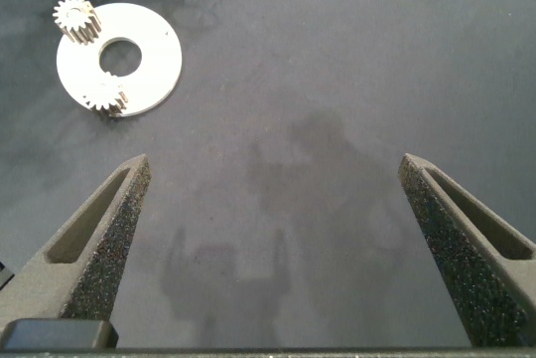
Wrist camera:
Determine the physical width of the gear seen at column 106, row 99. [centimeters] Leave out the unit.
3.7
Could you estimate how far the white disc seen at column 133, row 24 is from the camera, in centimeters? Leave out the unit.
37.2
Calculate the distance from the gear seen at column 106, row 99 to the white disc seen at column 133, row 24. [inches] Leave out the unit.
4.0
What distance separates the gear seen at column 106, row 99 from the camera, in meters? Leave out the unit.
0.345
